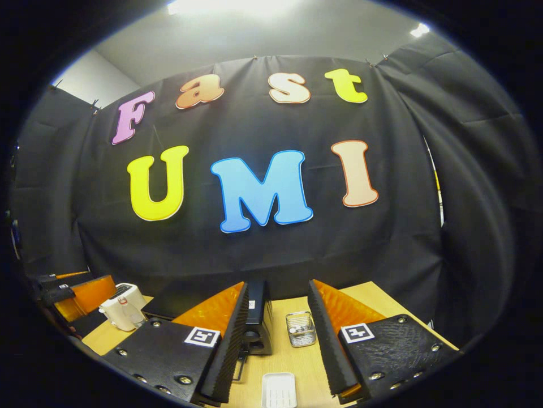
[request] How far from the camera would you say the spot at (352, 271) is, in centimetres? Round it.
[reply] 63 cm
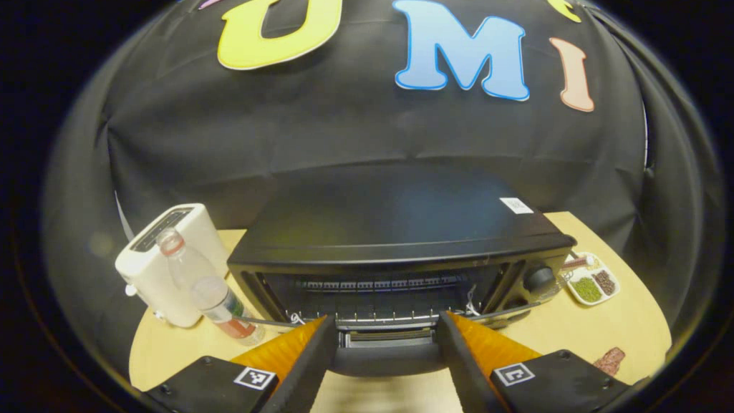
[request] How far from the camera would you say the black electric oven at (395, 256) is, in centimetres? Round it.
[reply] 17 cm
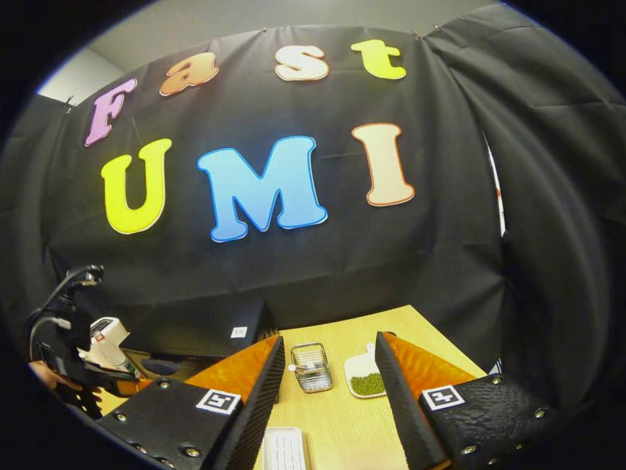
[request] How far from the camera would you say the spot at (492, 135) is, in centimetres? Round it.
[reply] 54 cm
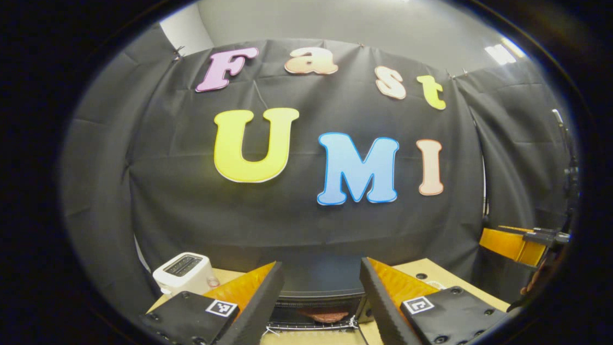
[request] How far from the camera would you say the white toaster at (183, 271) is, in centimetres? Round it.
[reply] 35 cm
